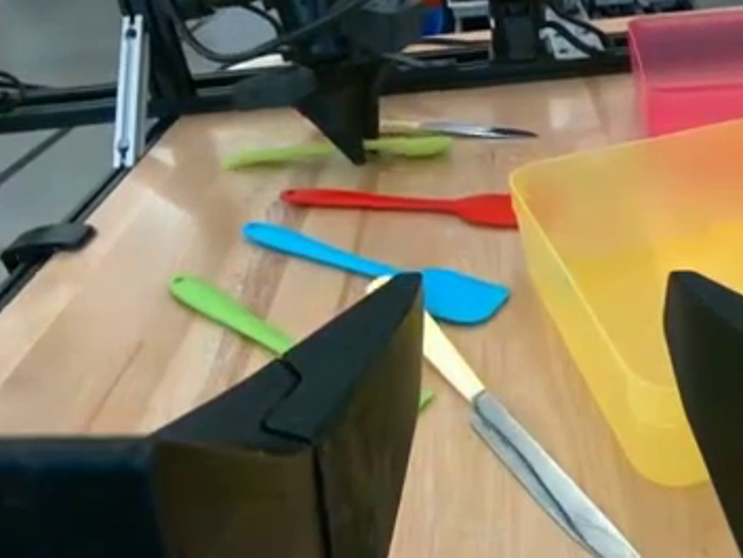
Which direction, left or right, would a camera pan that heads toward the green spatula at 194,293?
left
In the camera image, which way should you not move to go from the blue spatula at 462,297 toward the green spatula at 194,293, left or right?
right
